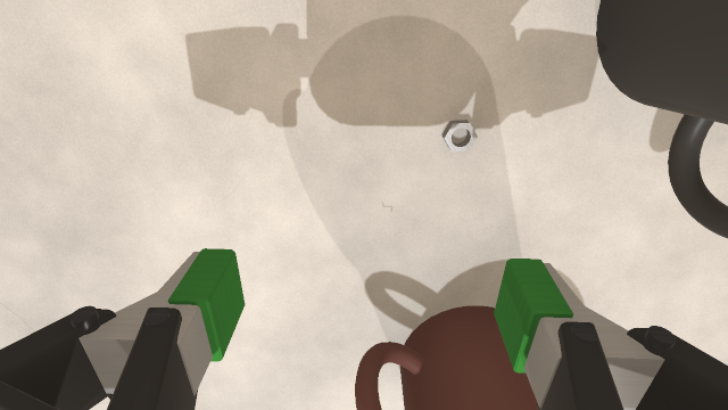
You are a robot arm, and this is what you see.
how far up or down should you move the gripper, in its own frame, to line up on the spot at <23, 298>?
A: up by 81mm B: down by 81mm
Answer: B
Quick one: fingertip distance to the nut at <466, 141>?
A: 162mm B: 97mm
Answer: B
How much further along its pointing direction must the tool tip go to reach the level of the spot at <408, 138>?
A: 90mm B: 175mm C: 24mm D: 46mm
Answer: A
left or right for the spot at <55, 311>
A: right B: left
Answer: B
